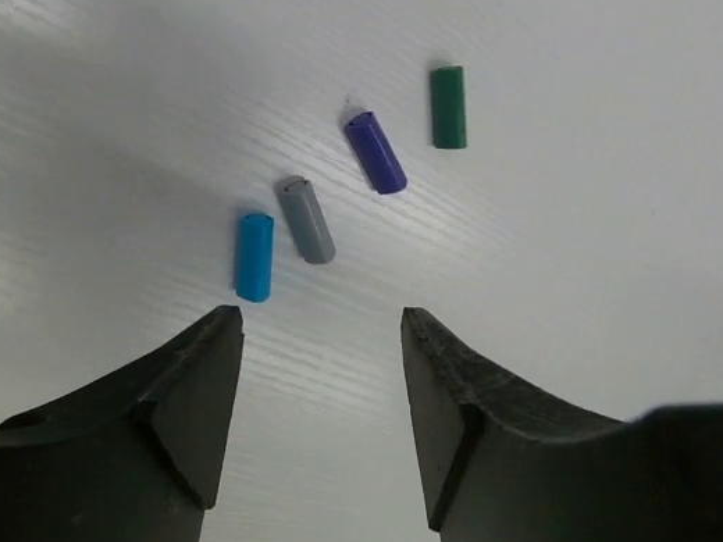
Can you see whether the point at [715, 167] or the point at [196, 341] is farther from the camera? The point at [715, 167].
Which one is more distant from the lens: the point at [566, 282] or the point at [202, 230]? The point at [566, 282].
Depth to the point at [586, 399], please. 0.310 m.
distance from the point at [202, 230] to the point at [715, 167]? 0.269 m.
